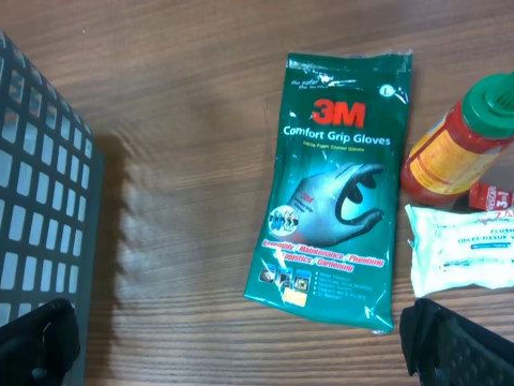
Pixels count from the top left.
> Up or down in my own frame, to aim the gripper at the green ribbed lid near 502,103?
up
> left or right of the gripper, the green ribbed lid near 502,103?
right
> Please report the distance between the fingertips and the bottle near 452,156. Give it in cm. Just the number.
23.6
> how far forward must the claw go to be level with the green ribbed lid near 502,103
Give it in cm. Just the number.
14.3
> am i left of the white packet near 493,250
yep
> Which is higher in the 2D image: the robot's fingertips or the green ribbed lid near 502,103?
the green ribbed lid near 502,103
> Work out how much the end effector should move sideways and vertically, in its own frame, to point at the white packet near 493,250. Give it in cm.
right: 21.3, then down: 10.2
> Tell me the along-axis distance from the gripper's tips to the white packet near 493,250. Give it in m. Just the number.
0.174
